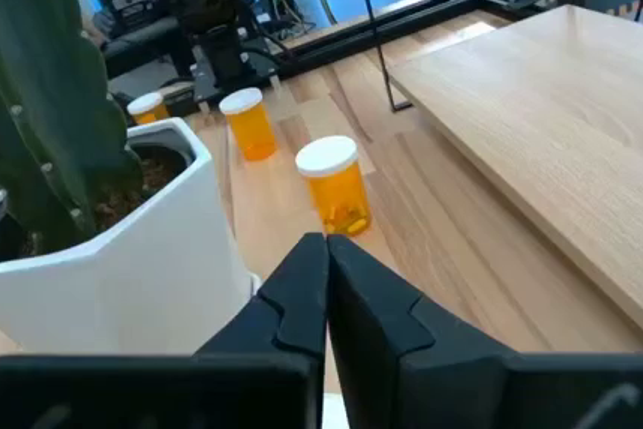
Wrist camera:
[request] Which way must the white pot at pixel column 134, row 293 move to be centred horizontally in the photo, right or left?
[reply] right
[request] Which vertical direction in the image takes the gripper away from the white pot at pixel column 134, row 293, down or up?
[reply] up
